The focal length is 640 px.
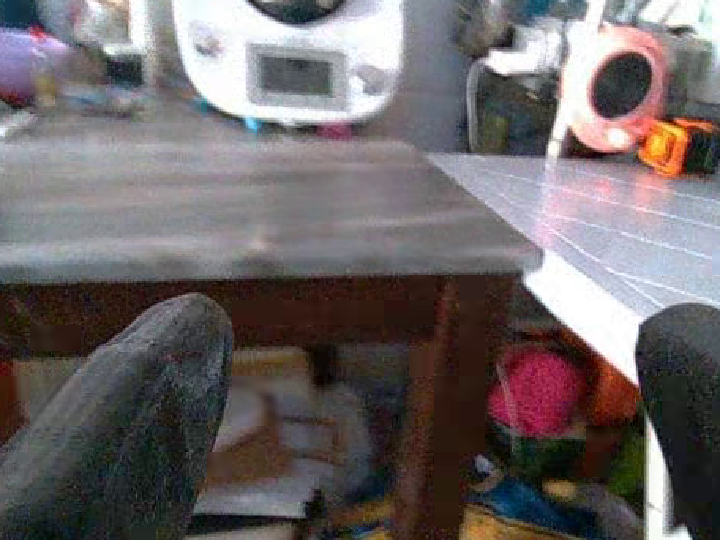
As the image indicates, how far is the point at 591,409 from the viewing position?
40.63 inches

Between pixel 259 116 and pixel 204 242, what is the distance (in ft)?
1.175

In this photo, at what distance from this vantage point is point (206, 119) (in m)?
0.811

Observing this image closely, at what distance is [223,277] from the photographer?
0.440 meters

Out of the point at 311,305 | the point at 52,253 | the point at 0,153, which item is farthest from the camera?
the point at 0,153

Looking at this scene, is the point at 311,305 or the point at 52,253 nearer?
the point at 52,253

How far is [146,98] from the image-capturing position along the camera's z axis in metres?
0.859

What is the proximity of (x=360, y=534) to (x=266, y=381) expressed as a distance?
0.929 feet

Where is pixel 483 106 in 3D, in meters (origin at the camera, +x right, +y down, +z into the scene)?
(0.201, -0.265, 1.036)

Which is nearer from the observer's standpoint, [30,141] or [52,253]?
[52,253]

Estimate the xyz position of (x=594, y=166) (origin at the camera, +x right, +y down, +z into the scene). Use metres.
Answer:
(0.303, -0.133, 0.816)

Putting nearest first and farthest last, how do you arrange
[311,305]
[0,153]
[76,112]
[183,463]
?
1. [183,463]
2. [311,305]
3. [0,153]
4. [76,112]

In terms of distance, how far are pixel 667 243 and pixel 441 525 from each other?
0.347 metres

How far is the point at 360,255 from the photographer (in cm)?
46.0

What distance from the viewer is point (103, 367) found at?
0.075 meters

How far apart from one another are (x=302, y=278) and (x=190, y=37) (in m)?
0.453

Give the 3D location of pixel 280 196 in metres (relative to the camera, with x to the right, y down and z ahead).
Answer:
(-0.069, -0.063, 0.559)

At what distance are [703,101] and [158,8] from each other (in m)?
0.780

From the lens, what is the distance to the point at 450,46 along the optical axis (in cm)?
108.2

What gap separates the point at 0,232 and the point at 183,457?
0.419m

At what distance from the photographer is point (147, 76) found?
0.912 m

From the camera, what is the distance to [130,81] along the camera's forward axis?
2.954 feet

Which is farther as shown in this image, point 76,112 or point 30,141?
point 76,112
